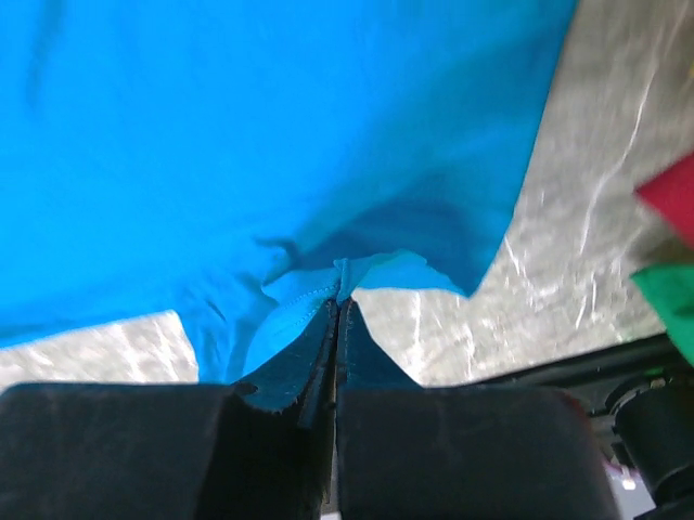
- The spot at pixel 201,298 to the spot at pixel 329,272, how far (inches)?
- ~3.4 inches
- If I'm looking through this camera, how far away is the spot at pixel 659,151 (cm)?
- Estimated at 20.3 centimeters.
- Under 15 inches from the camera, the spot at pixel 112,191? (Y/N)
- Y.
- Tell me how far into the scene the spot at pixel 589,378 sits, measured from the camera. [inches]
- 11.1 inches or so.
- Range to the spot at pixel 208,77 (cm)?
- Somewhere near 19.9 centimeters.
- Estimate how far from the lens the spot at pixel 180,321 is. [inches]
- Roughly 11.1 inches from the viewpoint.
